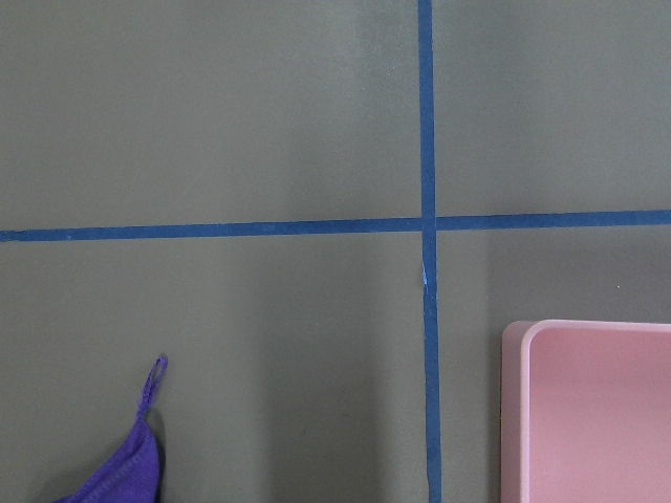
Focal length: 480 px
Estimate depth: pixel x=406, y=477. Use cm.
Around 34.7 centimetres
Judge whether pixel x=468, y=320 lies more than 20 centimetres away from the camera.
Yep
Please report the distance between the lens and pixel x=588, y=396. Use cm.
Around 32.9 centimetres
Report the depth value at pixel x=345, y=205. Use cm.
Around 36.4 centimetres
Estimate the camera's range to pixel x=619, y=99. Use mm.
Around 339 millimetres
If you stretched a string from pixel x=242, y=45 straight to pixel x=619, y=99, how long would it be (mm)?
Around 281 millimetres
